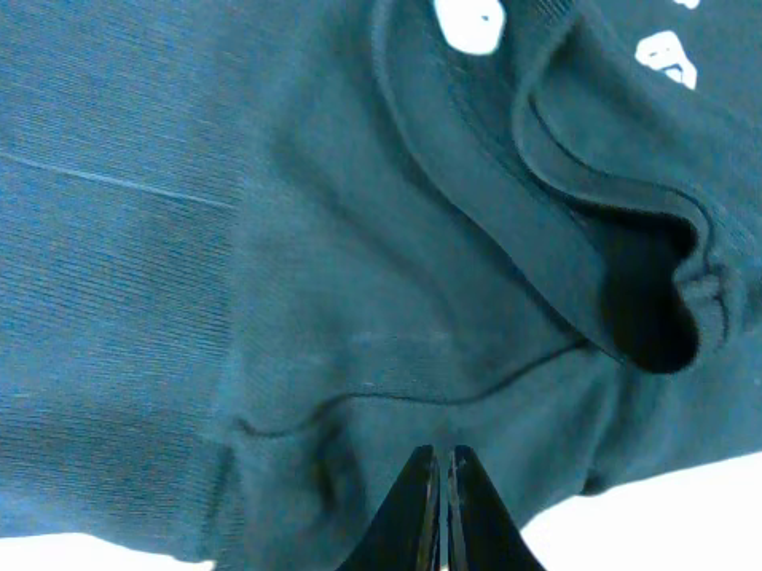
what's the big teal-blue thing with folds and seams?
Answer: It's a piece of fabric, likely a garment.
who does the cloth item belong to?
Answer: Can't tell who owns it from the photo.
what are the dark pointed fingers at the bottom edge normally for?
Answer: They're gripper fingers, normally used to grasp and pick things up.
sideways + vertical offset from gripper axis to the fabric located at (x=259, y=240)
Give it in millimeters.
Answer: You'd go 40 mm left and 32 mm up.
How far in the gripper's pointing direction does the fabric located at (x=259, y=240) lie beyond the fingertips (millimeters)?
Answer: Looks like 35 mm.
